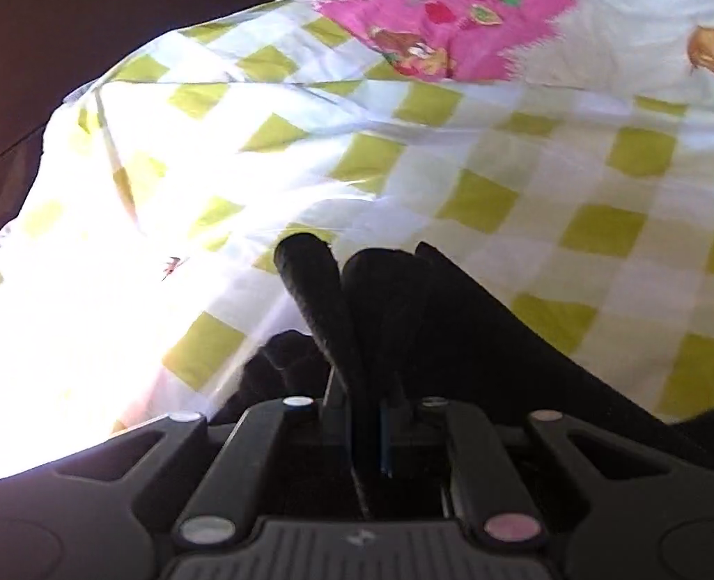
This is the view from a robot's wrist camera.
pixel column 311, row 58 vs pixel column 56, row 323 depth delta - 15 centimeters
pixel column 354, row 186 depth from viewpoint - 45 centimeters
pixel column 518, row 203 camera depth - 41 centimeters
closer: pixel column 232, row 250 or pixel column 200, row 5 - Pixel column 232, row 250
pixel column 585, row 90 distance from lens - 48 centimeters
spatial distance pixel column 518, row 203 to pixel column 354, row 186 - 14 centimeters
